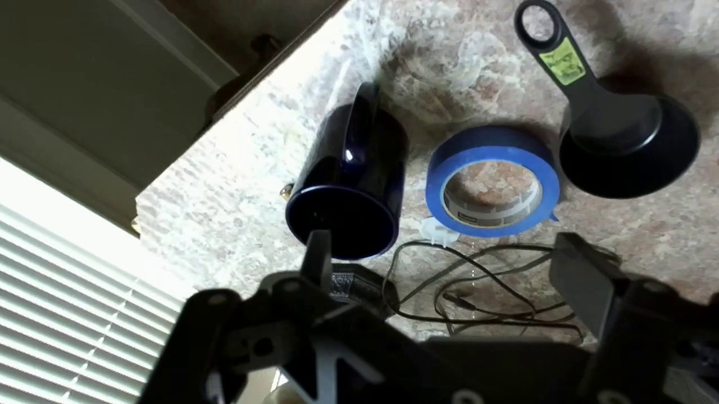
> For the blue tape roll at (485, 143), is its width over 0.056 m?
yes
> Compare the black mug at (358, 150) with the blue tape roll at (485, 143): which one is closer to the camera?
The black mug is closer.
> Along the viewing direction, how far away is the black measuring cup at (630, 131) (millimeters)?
It's roughly 301 mm from the lens.
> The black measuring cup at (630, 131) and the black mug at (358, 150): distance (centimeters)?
Approximately 20.3 cm.
